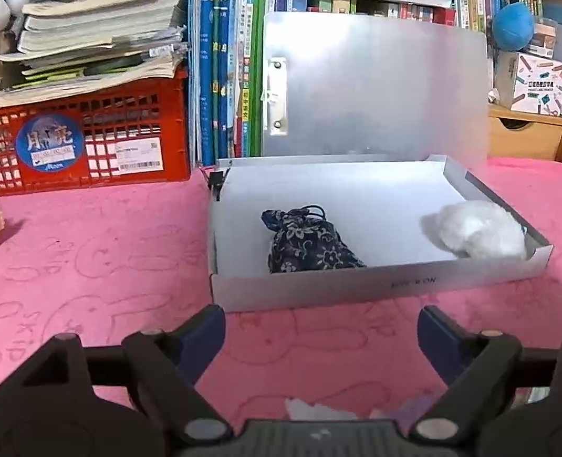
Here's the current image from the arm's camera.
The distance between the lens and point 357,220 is 398mm.
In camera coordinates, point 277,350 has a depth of 257mm.
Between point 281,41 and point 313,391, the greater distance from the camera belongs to point 281,41.
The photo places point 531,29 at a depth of 465mm.
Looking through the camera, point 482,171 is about 513mm away.
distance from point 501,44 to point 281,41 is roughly 360mm
